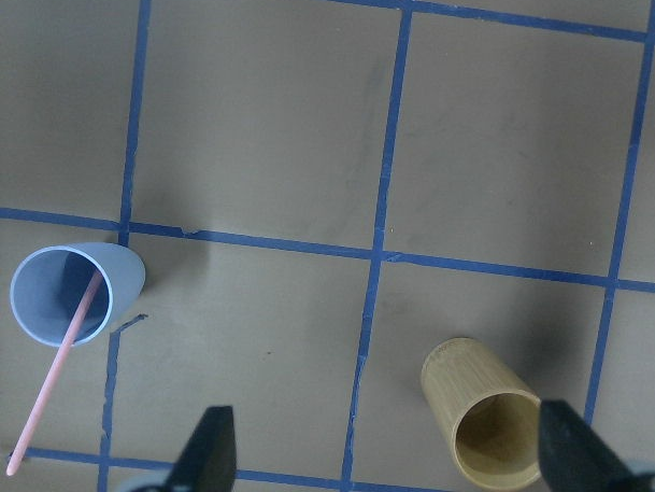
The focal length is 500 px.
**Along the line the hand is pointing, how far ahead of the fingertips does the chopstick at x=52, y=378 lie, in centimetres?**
20.1 centimetres

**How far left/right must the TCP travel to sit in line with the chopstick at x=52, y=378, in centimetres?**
left: 23.0 centimetres

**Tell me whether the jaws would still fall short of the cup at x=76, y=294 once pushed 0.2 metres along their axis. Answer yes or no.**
yes

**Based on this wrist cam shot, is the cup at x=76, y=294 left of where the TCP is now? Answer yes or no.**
yes

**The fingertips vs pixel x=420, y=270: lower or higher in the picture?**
lower

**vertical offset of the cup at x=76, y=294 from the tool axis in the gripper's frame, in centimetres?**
down: 3.0 centimetres

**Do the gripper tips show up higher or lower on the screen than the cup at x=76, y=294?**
lower

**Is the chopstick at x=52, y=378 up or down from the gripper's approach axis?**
down

